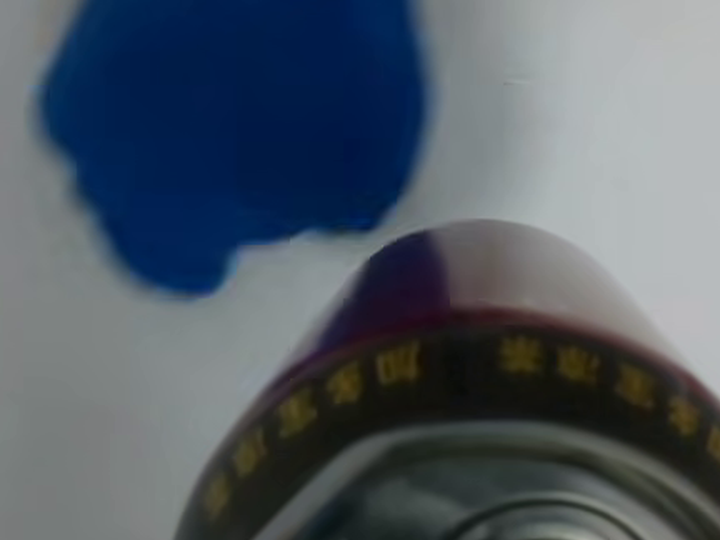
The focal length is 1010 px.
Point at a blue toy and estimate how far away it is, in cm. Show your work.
Location: (232, 112)
Opposite edges: (47, 136), (420, 136)
Apparent span = 420 − 47 = 373 px
Actual span ≈ 9.3 cm
Distance from the camera = focal length × actual span / apparent span = 1010 × 9.3 / 373 = 25.2 cm
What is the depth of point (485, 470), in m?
0.084
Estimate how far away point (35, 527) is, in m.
0.276
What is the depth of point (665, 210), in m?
0.275
